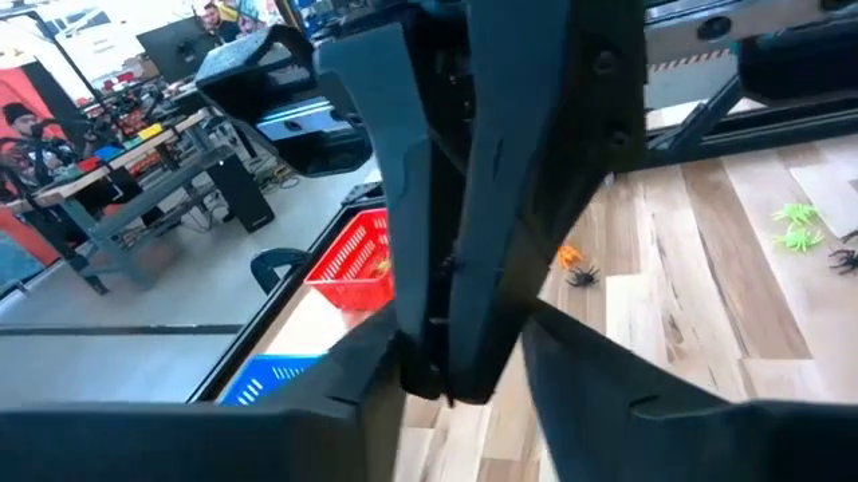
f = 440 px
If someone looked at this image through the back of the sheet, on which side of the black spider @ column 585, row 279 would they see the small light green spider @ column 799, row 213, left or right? left
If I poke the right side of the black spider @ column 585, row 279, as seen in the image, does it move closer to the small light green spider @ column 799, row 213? no
